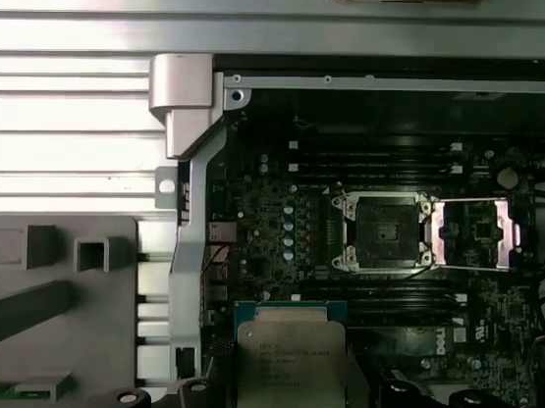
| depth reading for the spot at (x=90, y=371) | 14 inches |
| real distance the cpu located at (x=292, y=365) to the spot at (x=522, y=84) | 8 inches |
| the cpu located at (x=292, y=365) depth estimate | 6 inches |
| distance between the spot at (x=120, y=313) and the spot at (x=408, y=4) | 16 inches |
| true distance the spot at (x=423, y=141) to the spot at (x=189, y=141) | 10 inches |
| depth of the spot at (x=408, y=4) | 15 inches |
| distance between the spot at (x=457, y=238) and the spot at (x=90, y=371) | 14 inches |
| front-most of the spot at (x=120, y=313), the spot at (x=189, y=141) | the spot at (x=189, y=141) |
